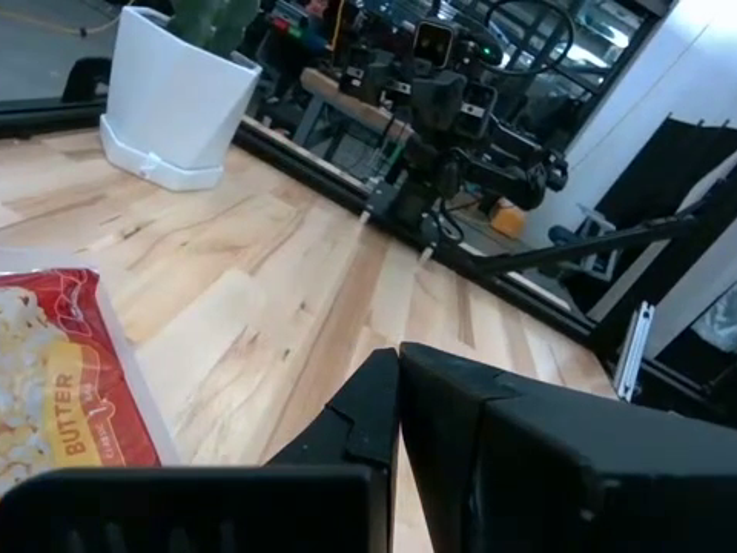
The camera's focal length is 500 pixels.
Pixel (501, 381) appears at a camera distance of 75 millimetres.
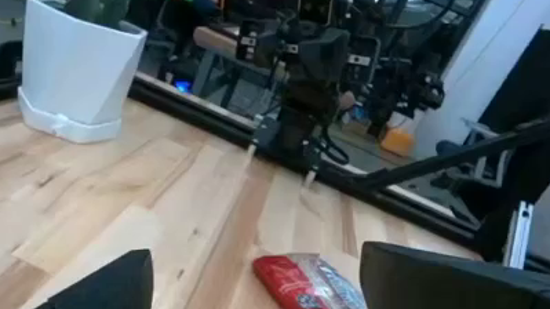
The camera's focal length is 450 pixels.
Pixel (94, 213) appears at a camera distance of 455 millimetres.
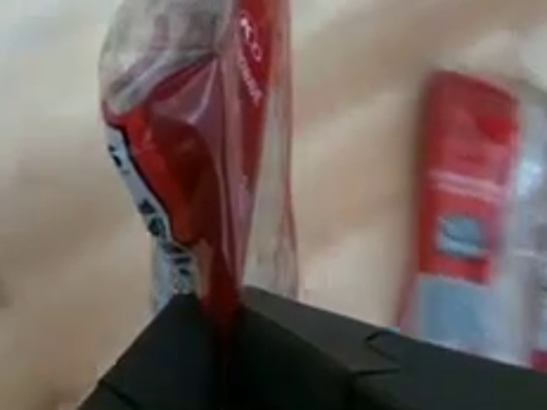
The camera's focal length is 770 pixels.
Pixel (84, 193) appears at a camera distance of 305 millimetres.
